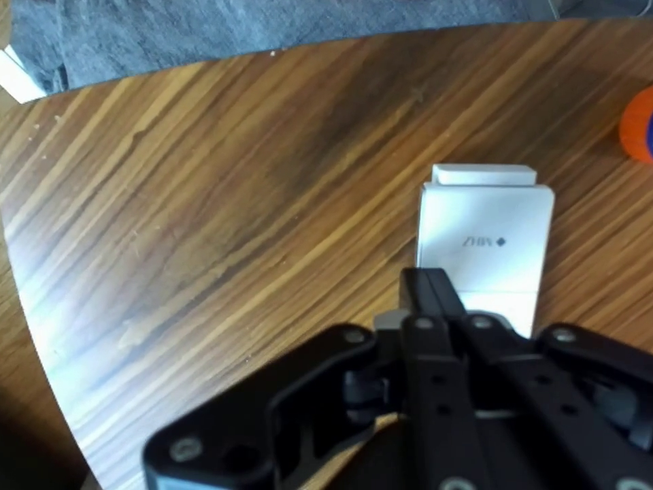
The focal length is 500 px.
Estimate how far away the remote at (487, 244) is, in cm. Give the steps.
Real size ≈ 4.4 cm
Opposite edges: (418, 232), (545, 254)
Size in pixels = √((545 - 418)² + (254 - 232)²) = 129 px
Depth = focal length × real size / size in pixels = 500 × 4.4 / 129 = 17.1 cm
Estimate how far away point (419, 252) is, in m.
0.172
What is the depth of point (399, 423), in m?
0.094
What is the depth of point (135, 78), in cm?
16.9
